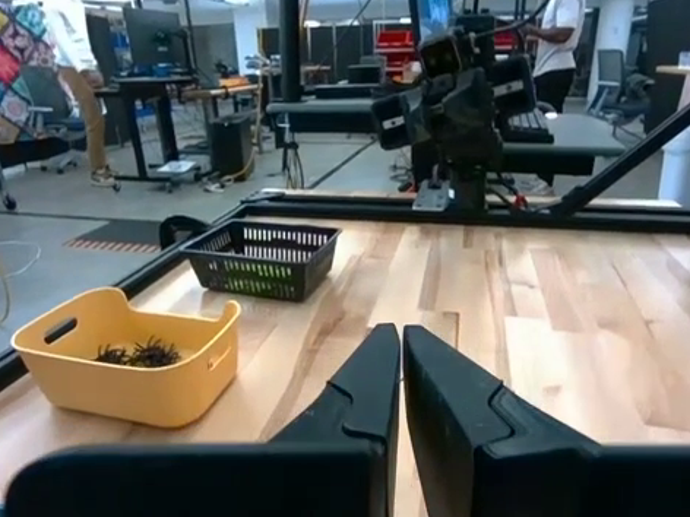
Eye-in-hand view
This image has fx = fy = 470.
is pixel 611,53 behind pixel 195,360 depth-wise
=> yep
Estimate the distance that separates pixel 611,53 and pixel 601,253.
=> 500 cm
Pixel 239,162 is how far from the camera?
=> 443 cm
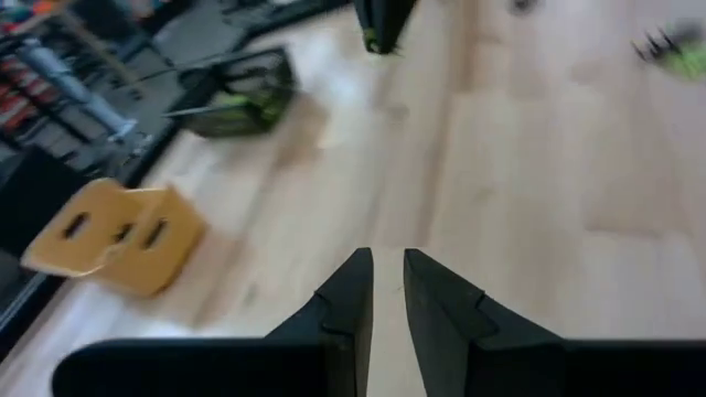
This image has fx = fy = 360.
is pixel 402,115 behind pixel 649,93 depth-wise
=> yep
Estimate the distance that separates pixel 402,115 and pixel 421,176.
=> 8 cm
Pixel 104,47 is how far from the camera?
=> 365 cm
